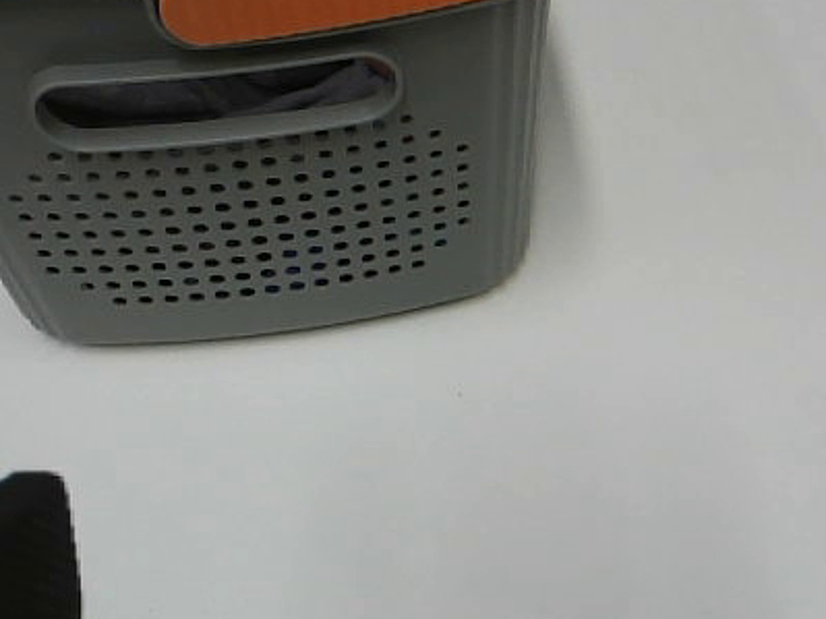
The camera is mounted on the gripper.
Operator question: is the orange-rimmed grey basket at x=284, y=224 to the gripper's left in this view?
Yes.
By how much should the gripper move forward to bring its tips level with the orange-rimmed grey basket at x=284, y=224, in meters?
0.275 m forward.
